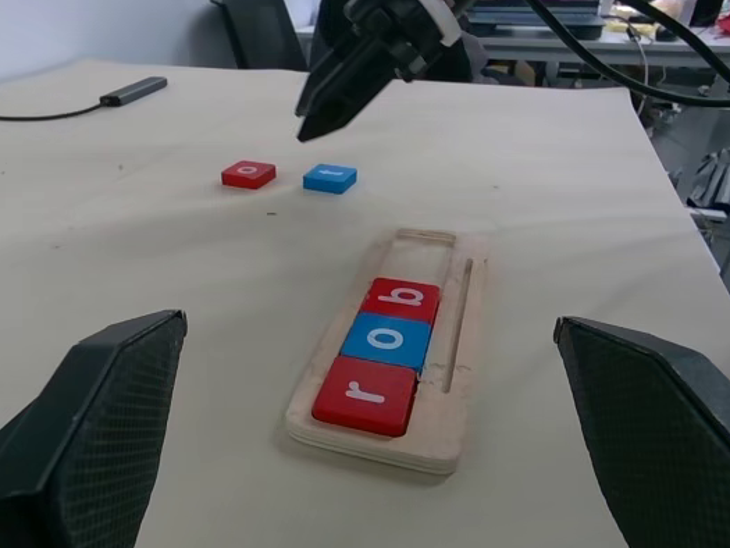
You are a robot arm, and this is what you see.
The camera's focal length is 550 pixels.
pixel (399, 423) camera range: 20.0 cm
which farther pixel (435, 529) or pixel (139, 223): pixel (139, 223)
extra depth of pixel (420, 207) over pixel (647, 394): 32.0 cm
